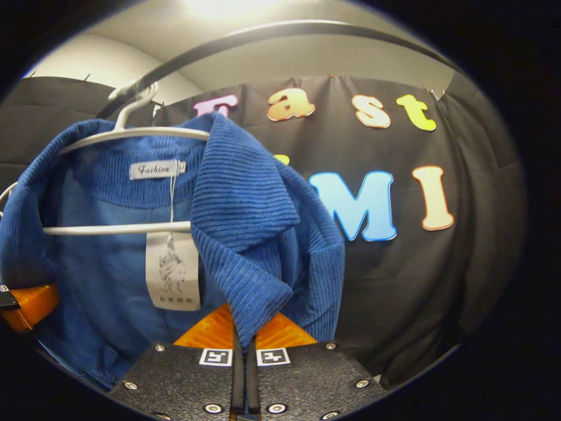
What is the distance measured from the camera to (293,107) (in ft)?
2.654

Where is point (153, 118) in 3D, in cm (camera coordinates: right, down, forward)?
(-86.4, -77.5, 95.7)

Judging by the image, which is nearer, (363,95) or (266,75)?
(363,95)

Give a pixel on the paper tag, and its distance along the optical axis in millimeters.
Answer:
[172, 269], 144 millimeters

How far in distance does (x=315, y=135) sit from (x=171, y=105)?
40.27 inches

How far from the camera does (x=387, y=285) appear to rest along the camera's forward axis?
64.5cm

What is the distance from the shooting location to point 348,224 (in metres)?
0.702

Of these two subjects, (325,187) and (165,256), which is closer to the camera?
(165,256)

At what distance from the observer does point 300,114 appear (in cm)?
79.8

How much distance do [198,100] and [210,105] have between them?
0.487 ft

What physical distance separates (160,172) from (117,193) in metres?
0.054

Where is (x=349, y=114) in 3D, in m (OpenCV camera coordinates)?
(0.356, -0.518, 0.756)

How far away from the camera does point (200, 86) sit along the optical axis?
2.128 meters

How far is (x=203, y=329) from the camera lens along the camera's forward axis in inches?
3.20

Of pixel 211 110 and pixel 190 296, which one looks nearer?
pixel 190 296

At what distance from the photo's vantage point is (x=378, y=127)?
720 mm

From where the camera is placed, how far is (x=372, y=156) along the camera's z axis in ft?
2.336

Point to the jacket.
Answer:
[255, 234]

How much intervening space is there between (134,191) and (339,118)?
0.892 meters

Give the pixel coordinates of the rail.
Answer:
(231, 38)
